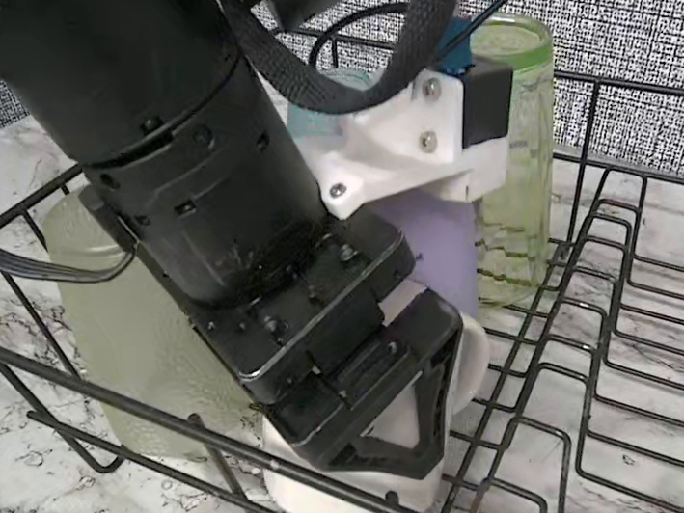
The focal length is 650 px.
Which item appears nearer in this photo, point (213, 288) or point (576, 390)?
point (213, 288)

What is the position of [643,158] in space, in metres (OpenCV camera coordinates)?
(0.281, -0.083, 0.591)

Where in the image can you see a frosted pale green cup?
(125, 348)

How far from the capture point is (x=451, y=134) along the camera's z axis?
0.785ft

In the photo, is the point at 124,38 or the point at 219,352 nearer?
the point at 124,38

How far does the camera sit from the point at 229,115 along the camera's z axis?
18.0 centimetres

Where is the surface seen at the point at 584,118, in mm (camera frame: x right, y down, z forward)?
(230, -119, 612)

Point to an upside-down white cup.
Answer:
(338, 504)

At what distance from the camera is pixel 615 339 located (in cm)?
40.4

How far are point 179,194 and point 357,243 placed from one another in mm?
55

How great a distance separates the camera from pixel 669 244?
470mm

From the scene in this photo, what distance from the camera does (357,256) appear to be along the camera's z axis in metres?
0.202

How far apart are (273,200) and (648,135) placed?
0.493 meters

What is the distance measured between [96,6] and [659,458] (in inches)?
12.70

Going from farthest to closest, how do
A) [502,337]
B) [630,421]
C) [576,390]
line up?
[502,337] → [576,390] → [630,421]

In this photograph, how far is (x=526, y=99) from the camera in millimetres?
334

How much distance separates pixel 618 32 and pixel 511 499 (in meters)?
0.412

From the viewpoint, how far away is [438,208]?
265 mm

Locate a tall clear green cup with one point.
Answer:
[523, 223]

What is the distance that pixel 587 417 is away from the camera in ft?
1.082
